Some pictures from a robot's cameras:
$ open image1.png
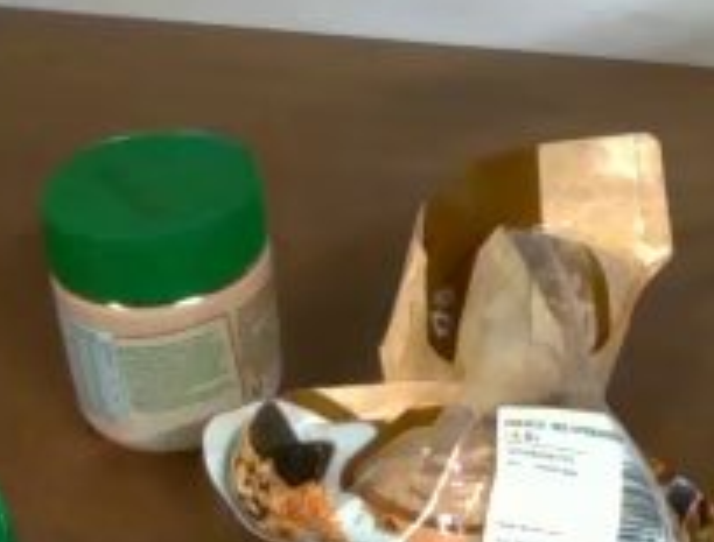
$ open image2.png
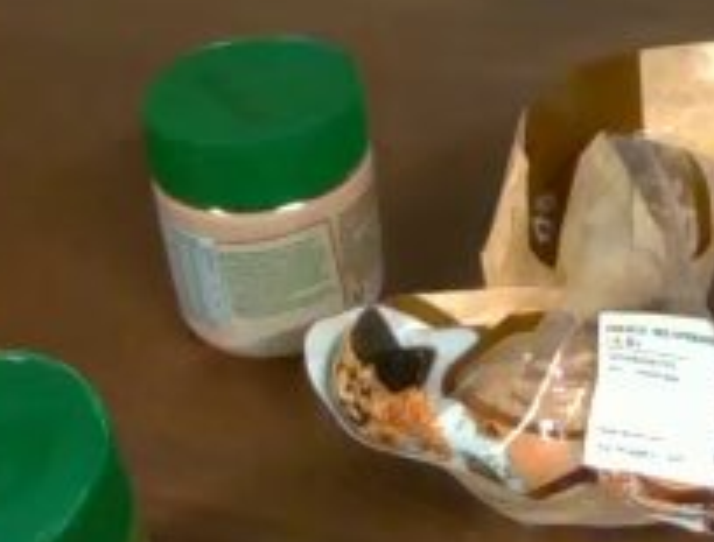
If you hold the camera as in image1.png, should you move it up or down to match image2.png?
down

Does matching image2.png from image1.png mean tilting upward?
no

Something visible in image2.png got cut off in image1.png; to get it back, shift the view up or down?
down

